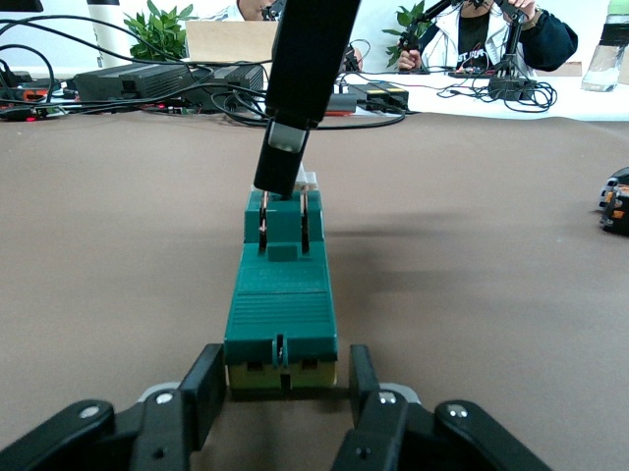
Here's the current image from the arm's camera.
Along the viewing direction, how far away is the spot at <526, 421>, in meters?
0.145 m.
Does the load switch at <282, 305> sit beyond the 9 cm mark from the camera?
Yes.
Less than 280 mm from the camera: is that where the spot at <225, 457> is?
Yes.
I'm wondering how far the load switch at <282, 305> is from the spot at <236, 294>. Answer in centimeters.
2.2 cm.
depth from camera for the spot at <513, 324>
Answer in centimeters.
19.3 cm.
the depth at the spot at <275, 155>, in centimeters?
19.3 cm.
